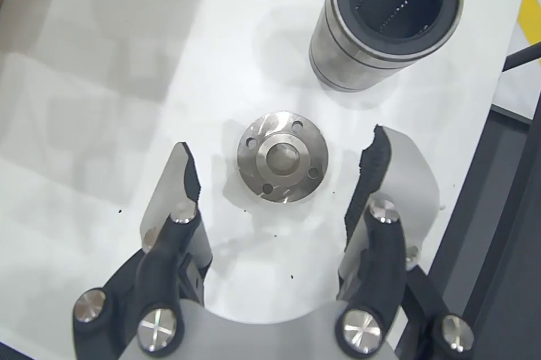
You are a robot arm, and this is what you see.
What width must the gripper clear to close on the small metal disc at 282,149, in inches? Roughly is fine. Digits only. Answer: 2
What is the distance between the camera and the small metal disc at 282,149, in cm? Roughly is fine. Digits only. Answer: 17
